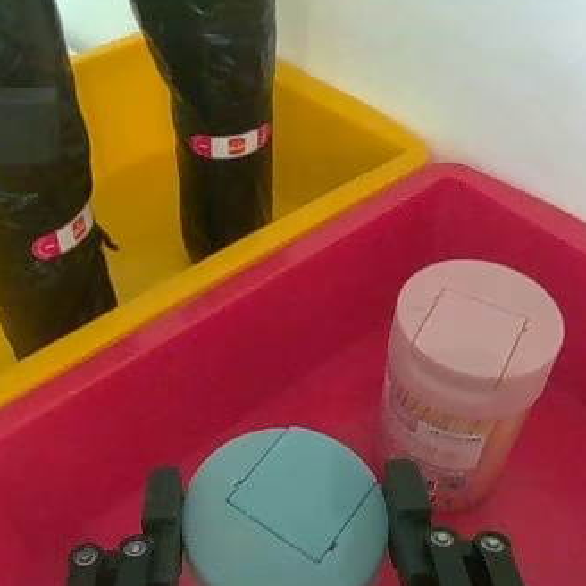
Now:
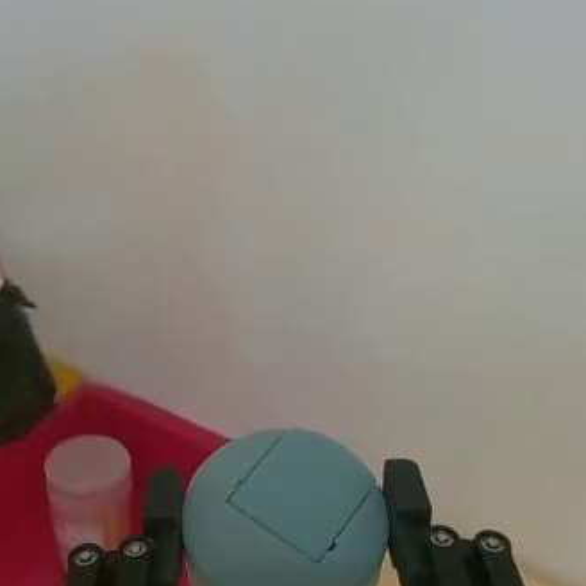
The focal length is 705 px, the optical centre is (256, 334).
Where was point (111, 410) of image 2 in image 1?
[487, 212]
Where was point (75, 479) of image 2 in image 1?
[457, 346]
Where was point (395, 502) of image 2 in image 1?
on the gripper
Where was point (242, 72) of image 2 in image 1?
out of view
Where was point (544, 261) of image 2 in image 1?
out of view
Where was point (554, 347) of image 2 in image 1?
out of view
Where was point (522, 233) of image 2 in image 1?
out of view
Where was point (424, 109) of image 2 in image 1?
out of view
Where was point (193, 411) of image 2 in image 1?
out of view
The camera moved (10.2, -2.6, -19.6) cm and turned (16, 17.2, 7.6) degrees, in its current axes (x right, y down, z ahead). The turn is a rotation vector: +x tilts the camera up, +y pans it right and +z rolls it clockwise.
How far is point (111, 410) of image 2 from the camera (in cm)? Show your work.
In image 1: (487, 212)
Lens distortion: small
Without the rotation = (487, 212) rotated by (-16, -17.2, -7.6) degrees = (261, 398)
Parallax in x = 261 - 111 = 150 px
Pixels from centre = 261 - 256 = 5 px
Depth = (focal length * move right - pixels from centre * move ahead) / parallax = (705 * 10.2 - 5 * (-19.6)) / 150 = (7191 - (-98)) / 150 = 7289 / 150 = 48.6 cm
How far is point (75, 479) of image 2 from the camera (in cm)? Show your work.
In image 1: (457, 346)
Lens distortion: small
Without the rotation = (457, 346) rotated by (-16, -17.2, -7.6) degrees = (256, 532)
Parallax in x = 256 - 75 = 181 px
Pixels from centre = 256 - 256 = 0 px
Depth = (focal length * move right - pixels from centre * move ahead) / parallax = (705 * 10.2 - 0 * (-19.6)) / 181 = (7191 - 0) / 181 = 7191 / 181 = 39.7 cm
